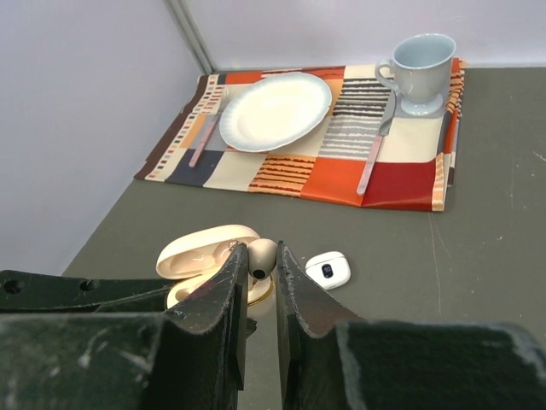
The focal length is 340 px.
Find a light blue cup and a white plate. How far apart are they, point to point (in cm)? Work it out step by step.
Light blue cup: pixel (414, 55), depth ≈ 50.9 cm
White plate: pixel (281, 107), depth ≈ 63.4 cm
Difference in the image plane ≈ 20.5 cm
Depth difference = 63.4 − 50.9 = 12.5 cm
Total distance = √(difference in the image plane² + depth difference²) = √(20.5² + 12.5²) = 24.0 cm
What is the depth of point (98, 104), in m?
0.63
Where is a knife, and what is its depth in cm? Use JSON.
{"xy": [391, 104], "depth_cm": 56.6}
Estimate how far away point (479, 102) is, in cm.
52.0
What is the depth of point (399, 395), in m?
0.03
